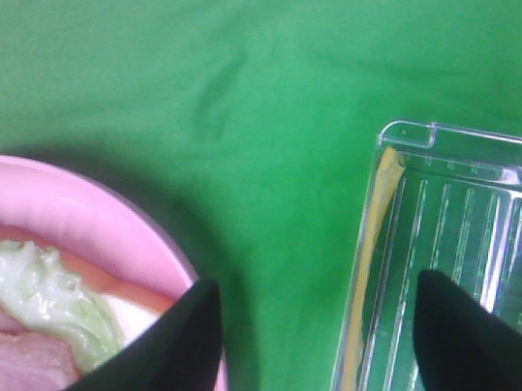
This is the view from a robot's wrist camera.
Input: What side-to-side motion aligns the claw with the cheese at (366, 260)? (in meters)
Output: Right by 0.028 m
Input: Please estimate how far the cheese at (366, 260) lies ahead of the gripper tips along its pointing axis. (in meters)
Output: 0.097 m
